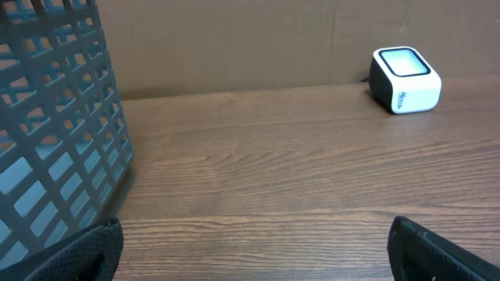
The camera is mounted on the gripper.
The forward distance from the fingertips along the approach axis to the basket seen at (66, 152) is 0.137 m.
To line the gripper up with the basket seen at (66, 152), it needs to move 0.173 m left.
